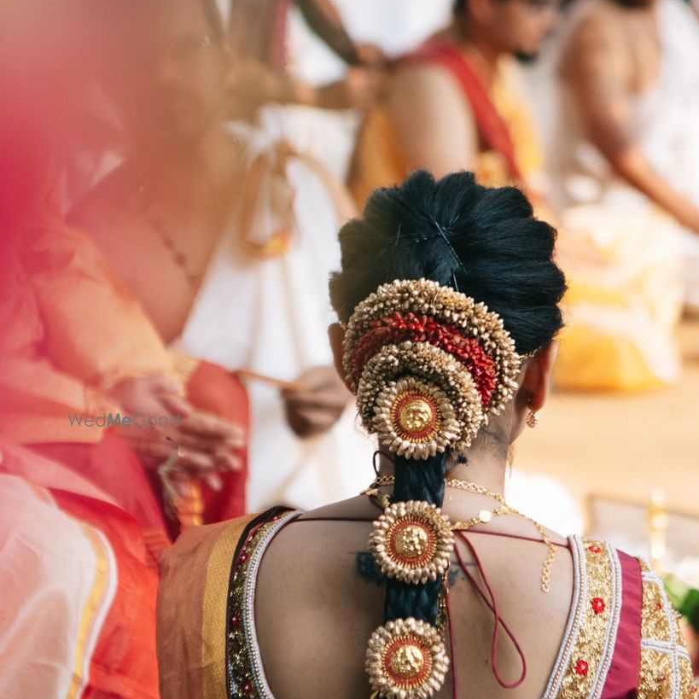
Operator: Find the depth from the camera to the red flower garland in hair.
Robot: 136 centimetres
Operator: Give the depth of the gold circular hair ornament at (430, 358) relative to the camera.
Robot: 135 centimetres
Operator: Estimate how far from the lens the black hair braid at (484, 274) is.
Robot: 139 centimetres
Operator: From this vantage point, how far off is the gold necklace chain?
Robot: 140 centimetres
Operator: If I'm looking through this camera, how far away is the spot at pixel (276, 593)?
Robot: 141 centimetres
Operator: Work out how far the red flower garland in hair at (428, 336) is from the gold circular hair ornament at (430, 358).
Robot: 2 centimetres
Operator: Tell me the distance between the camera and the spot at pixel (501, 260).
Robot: 139 centimetres
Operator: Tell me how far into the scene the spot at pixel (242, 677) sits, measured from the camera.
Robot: 142 centimetres
